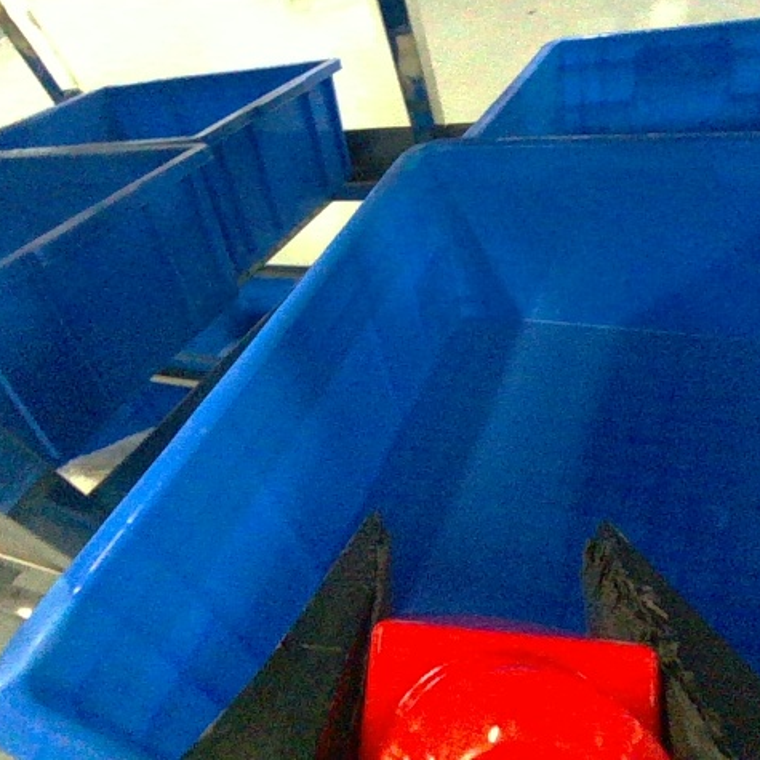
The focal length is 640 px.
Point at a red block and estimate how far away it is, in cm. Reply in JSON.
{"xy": [512, 704], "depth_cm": 6.3}
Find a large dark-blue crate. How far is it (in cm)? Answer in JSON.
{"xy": [306, 408], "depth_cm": 36.5}
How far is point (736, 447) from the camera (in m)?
0.43
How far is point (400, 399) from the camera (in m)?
0.48
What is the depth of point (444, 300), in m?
0.53
